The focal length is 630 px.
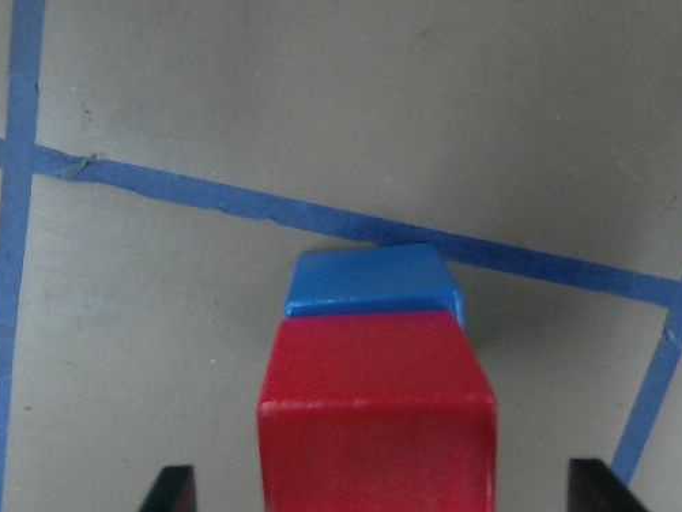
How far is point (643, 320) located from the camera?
0.23m

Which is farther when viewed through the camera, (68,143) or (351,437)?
(68,143)

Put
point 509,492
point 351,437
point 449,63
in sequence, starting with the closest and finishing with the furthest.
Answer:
point 351,437, point 449,63, point 509,492

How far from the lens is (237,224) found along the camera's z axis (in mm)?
219

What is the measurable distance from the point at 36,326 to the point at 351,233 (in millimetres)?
120

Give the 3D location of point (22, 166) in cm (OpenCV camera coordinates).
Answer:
(-10.8, -3.0, 21.3)

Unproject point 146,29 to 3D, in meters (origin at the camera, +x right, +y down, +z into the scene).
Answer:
(-0.062, -0.073, 0.201)

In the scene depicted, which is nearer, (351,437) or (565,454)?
(351,437)

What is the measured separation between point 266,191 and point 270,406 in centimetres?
9.9

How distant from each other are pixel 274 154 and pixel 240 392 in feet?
0.30

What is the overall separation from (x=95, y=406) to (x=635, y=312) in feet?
0.66

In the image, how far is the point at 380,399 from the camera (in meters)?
0.13

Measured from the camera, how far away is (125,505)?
0.25m

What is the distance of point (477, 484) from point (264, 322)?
112 millimetres

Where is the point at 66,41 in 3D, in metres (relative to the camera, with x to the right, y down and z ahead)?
(-0.089, -0.069, 0.202)

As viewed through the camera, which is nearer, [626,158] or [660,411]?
[626,158]

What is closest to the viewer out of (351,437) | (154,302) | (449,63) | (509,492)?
(351,437)

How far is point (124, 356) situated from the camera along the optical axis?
0.23 m

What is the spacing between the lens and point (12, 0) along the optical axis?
7.82 inches

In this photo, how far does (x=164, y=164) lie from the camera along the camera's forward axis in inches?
8.39

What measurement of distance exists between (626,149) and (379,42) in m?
0.09

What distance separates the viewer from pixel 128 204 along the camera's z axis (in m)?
0.22

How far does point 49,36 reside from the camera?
0.20 metres
